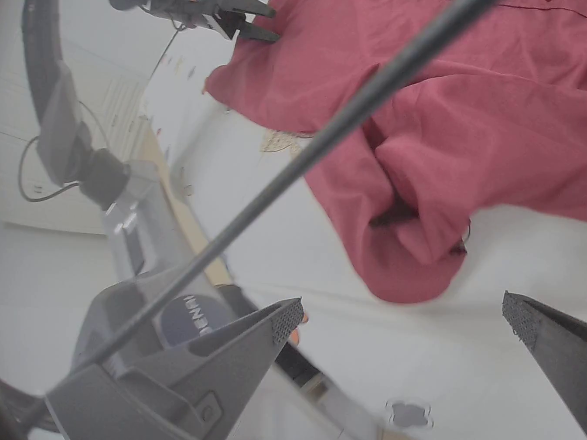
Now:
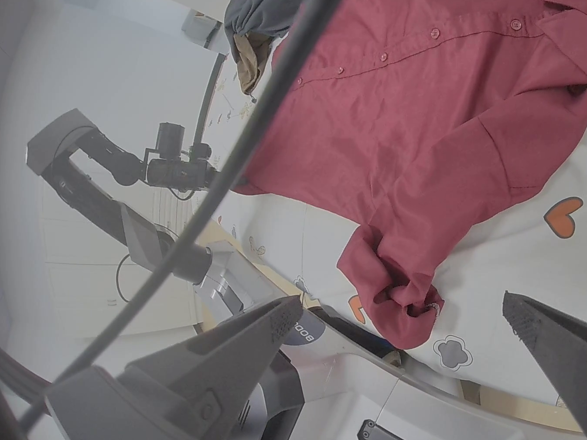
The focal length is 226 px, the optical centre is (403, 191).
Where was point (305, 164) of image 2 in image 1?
[279, 94]
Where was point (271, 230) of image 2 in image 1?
[206, 168]
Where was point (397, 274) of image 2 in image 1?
moved
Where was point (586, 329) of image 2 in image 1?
on the gripper
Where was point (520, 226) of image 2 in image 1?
[564, 295]
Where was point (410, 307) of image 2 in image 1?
moved
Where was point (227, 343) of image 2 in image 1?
on the gripper
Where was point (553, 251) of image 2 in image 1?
hidden
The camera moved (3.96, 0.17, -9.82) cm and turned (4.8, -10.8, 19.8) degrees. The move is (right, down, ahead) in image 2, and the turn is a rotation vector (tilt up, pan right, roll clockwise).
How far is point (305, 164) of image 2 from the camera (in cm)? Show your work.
In image 1: (279, 94)
Lens distortion: too large to triangulate
Estimated depth: about 35.1 cm
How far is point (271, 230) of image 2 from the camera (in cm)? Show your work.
In image 1: (206, 168)
Lens distortion: too large to triangulate
Estimated depth: about 40.8 cm
